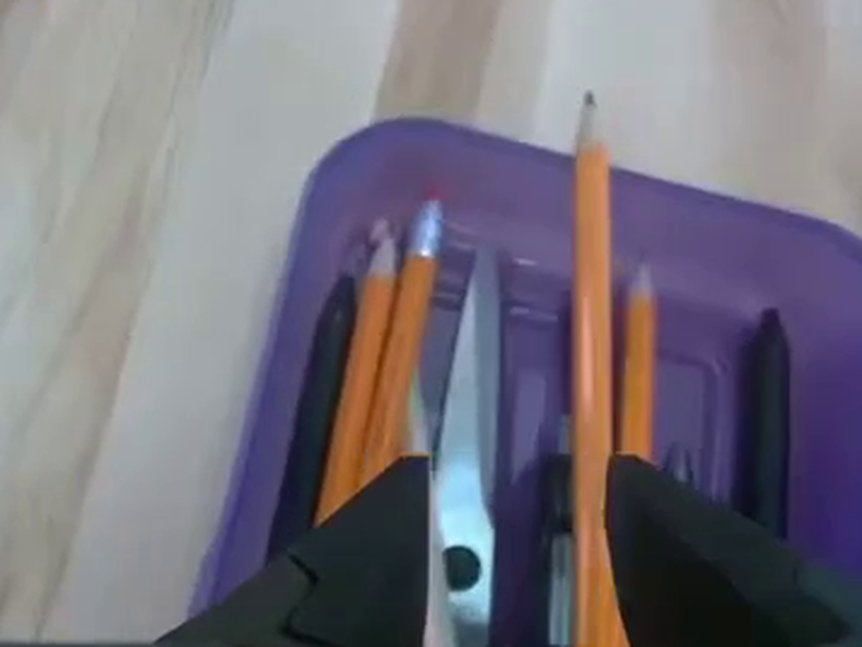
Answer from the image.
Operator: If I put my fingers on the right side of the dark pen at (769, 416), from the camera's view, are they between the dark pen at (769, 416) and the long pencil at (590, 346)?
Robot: no
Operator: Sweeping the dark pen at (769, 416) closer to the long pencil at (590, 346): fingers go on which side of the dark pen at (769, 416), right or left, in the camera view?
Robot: right
